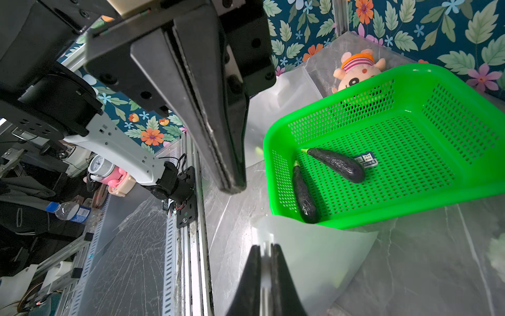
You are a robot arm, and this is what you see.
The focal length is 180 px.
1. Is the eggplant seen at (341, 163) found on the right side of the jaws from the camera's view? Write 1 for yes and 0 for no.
1
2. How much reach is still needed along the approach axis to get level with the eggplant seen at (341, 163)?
27.9 centimeters
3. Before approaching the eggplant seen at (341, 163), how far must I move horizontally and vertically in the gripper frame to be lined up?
17.3 centimeters to the right; 10.4 centimeters down
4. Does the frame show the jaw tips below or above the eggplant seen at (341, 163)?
below
